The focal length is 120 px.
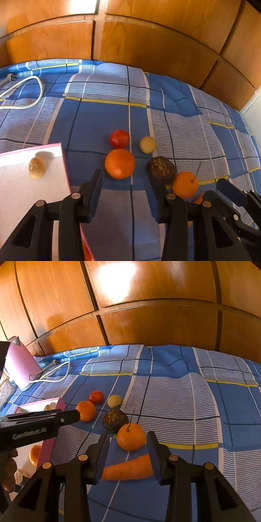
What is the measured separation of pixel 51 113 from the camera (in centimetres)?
18.4

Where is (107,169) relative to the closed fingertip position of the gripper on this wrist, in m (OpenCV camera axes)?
(-0.020, 0.003, 0.015)

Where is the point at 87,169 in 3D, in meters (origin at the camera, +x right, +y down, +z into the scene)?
(-0.058, 0.052, 0.151)

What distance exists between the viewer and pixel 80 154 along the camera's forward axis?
162mm

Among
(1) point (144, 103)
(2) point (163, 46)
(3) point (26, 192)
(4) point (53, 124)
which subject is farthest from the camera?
(2) point (163, 46)

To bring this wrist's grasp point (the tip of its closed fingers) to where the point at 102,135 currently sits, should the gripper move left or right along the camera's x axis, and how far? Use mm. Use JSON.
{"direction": "left", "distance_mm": 35}

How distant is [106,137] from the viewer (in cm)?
19.0

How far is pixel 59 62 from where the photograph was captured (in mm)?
267

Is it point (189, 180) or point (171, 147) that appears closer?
point (189, 180)

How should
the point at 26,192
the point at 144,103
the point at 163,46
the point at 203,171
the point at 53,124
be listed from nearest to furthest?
the point at 26,192
the point at 53,124
the point at 203,171
the point at 144,103
the point at 163,46

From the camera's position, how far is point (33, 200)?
3.95 inches

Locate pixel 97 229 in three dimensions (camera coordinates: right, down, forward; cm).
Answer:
(-3.7, 11.6, 10.7)

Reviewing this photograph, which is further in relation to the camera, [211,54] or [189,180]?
[211,54]

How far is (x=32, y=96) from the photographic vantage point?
0.198m

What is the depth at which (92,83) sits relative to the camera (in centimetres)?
24.5

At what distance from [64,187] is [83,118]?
0.388ft

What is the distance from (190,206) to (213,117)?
1.072 feet

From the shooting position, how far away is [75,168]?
14.7 centimetres

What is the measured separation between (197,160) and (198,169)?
1.7cm

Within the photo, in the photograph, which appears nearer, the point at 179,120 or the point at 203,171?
the point at 203,171

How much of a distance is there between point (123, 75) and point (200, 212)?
29.8cm

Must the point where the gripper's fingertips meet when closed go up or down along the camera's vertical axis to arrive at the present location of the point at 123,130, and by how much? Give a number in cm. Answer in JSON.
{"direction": "up", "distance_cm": 4.4}

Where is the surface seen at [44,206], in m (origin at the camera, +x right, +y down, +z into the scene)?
(-0.057, 0.050, 0.055)

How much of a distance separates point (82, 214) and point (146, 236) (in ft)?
0.361

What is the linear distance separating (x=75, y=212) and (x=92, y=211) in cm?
1.4

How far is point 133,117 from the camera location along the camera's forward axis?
0.227 meters

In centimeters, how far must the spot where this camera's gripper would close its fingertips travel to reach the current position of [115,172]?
1.5
